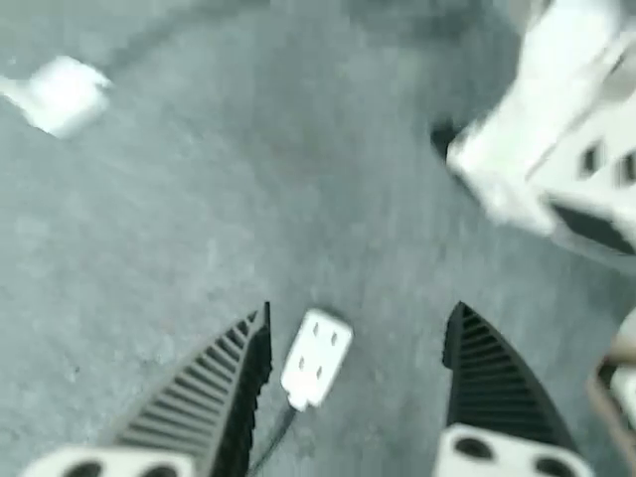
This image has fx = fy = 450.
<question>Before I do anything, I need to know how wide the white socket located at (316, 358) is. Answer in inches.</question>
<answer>1.3 in</answer>
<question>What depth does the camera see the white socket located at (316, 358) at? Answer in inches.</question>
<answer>11.3 in</answer>
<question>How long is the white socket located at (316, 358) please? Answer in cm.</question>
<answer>6.6 cm</answer>
